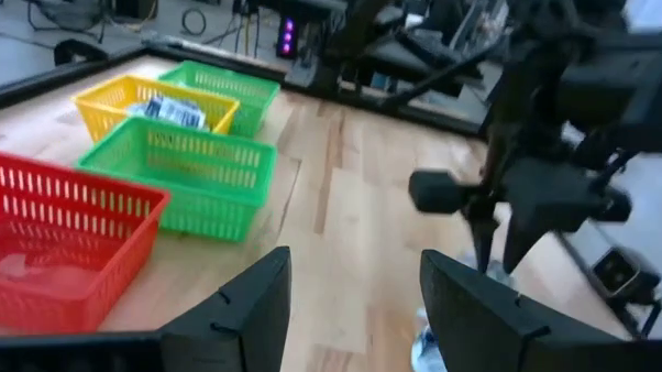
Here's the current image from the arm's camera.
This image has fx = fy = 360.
From the fingertips, the distance to the yellow bin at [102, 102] comes to 17.7 in.
